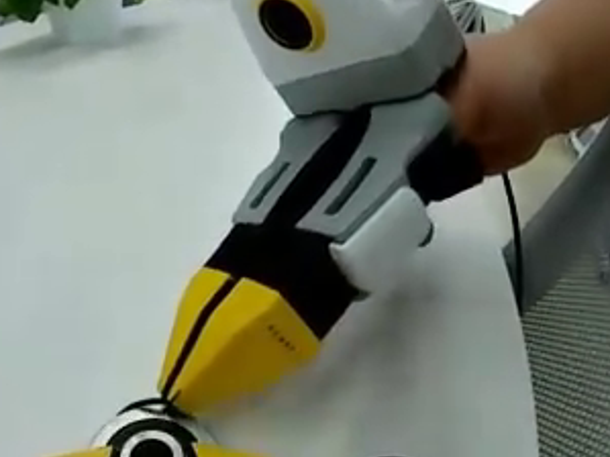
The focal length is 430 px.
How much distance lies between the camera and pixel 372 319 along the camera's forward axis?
205 millimetres

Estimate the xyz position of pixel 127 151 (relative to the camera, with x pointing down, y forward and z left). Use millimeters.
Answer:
(-61, 309, 134)

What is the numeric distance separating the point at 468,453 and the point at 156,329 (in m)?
0.145

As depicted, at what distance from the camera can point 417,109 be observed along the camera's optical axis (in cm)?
14.2

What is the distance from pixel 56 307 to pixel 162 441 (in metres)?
0.096

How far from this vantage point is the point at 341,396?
0.543ft

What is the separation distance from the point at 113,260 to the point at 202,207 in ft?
0.230

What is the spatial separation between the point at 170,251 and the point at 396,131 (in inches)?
5.35

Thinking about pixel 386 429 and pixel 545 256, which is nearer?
pixel 386 429

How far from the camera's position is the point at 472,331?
0.210 metres

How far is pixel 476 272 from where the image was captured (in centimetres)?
25.2

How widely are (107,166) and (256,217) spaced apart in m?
0.186

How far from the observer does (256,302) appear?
4.96 inches

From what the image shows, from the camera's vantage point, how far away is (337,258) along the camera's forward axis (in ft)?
0.411

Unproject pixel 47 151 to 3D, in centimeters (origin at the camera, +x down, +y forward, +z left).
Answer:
(-6.5, 29.7, 20.0)

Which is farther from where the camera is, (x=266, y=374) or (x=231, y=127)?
(x=231, y=127)

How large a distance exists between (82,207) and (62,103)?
0.230 m

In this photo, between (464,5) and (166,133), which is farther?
(464,5)

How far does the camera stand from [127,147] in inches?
12.38

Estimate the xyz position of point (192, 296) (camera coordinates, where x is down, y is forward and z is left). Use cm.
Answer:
(2.4, 14.4, 3.8)

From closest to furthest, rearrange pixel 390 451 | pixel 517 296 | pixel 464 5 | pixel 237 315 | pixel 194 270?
pixel 237 315 → pixel 390 451 → pixel 194 270 → pixel 517 296 → pixel 464 5

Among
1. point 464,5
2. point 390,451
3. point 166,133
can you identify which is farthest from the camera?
point 464,5

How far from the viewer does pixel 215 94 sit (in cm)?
44.2
